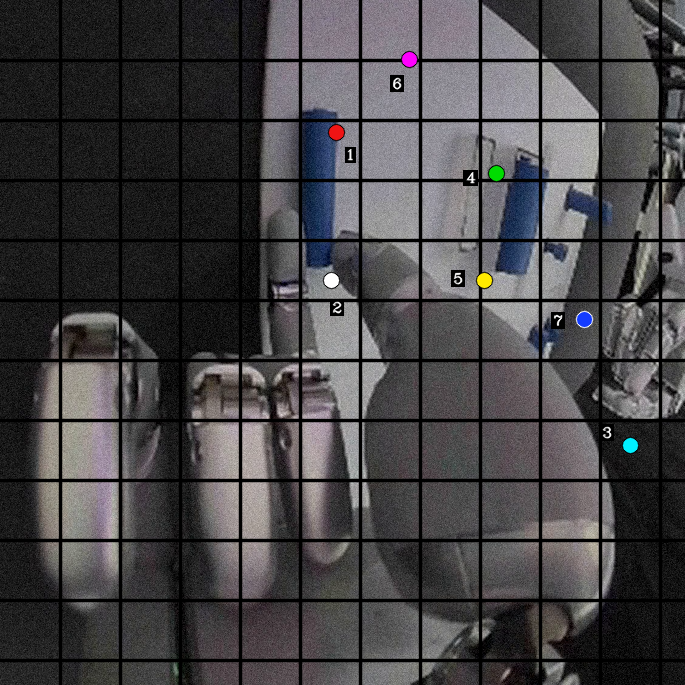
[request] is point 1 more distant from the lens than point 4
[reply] Nope
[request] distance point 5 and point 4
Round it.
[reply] Approx. 7 cm
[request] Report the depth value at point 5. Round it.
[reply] Approx. 23 cm
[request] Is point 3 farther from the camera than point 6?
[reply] Yep
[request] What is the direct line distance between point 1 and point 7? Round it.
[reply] Approx. 51 cm
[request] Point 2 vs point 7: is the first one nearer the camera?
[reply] Yep
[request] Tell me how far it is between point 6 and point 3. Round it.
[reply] Approx. 132 cm
